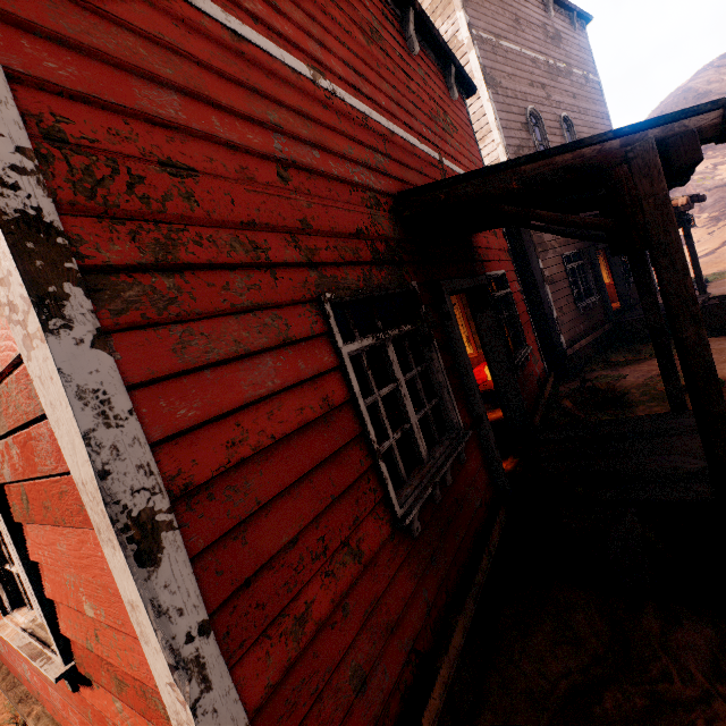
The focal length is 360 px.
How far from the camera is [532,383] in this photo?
6.44 meters

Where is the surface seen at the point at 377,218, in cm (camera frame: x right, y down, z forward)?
(12, -121, 304)

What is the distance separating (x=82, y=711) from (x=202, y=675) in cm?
179

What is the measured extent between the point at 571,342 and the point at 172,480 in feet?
33.4

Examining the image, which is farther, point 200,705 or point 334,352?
point 334,352

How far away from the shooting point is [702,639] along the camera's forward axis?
2.74 meters

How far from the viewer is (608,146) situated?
2592mm

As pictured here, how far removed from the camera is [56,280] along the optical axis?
1.13 metres

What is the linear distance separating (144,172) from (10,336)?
2.58ft

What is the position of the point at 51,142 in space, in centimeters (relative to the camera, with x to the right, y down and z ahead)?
(-107, -76, 125)

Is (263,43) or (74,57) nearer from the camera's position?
(74,57)

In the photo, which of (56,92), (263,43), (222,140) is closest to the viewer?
(56,92)

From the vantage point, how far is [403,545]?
230 cm

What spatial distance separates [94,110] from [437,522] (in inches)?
118

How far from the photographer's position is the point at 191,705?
1.16m

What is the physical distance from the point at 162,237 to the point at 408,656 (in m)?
2.53

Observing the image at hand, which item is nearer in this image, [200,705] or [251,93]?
[200,705]

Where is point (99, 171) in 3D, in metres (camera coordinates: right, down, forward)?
(-0.97, -0.70, 1.33)

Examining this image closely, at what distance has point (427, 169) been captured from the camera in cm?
444

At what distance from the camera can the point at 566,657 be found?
292cm

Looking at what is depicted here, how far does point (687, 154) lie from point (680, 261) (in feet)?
2.18

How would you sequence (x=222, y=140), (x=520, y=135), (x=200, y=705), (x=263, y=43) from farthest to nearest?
(x=520, y=135) → (x=263, y=43) → (x=222, y=140) → (x=200, y=705)

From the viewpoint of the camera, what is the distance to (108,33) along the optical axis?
1.50 m
